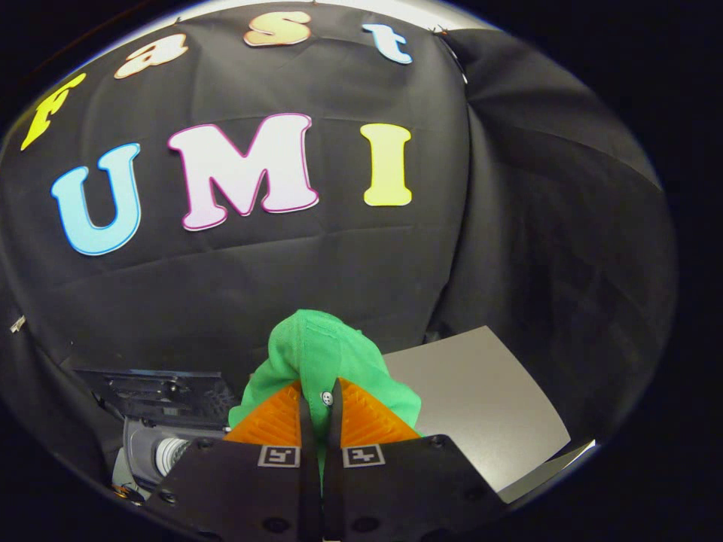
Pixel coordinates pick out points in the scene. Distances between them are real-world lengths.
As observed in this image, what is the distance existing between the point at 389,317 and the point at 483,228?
535mm

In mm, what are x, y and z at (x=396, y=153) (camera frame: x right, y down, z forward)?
(119, -408, 667)

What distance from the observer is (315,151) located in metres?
0.577

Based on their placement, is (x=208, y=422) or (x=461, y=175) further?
(x=461, y=175)

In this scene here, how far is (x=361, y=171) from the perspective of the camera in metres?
0.656

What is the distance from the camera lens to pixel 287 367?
0.425 feet

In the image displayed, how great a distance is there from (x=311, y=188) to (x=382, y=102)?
39.5 cm

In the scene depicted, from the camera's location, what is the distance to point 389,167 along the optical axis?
683 mm

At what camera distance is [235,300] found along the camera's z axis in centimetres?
65.2

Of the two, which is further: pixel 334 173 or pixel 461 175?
pixel 461 175

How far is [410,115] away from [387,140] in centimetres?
14.2

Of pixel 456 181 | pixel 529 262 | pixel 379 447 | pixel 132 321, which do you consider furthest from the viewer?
pixel 456 181

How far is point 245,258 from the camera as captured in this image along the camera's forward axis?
61.8 cm

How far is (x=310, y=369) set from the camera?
122mm

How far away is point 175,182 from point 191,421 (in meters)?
0.627

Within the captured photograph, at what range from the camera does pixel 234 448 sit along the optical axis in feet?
0.174

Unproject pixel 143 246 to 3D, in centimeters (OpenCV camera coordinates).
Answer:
(-56.1, -8.4, 45.6)

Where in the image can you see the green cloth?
(318, 354)
